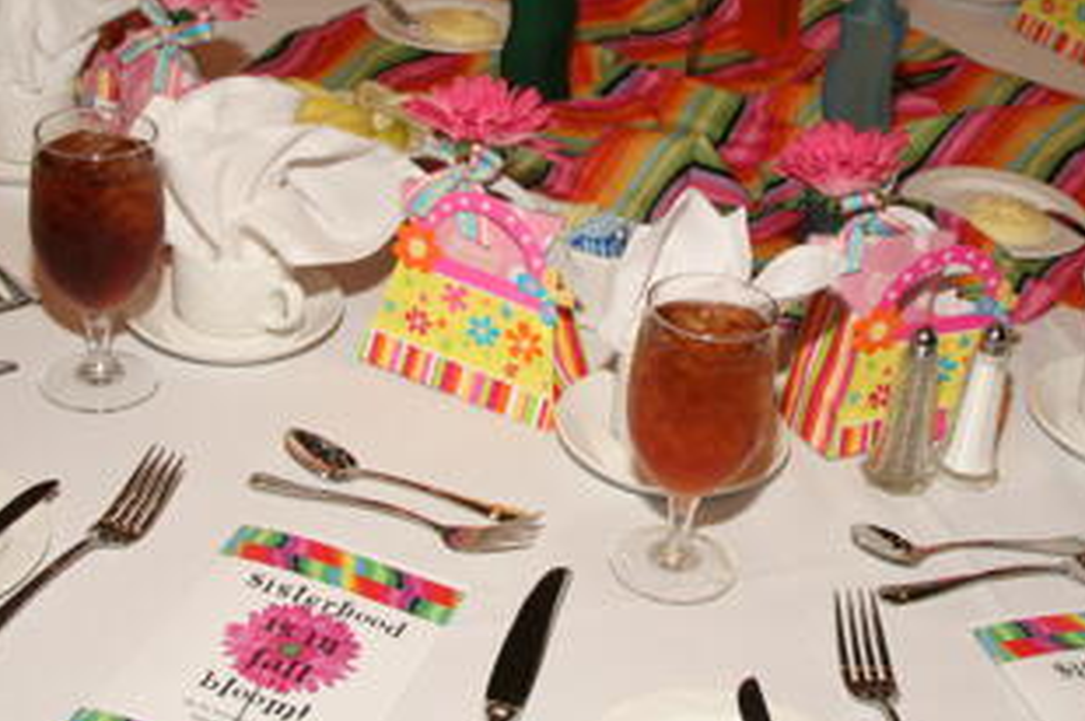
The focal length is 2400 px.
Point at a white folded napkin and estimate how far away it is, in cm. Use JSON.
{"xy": [274, 176], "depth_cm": 145.1}
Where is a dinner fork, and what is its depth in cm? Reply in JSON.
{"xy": [446, 530], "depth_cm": 135.4}
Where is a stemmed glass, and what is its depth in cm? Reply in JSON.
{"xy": [698, 421], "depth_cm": 126.0}
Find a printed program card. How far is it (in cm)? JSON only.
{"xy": [264, 680], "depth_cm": 122.6}
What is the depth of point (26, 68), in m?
1.652
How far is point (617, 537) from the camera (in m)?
1.377
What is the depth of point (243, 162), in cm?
144.0
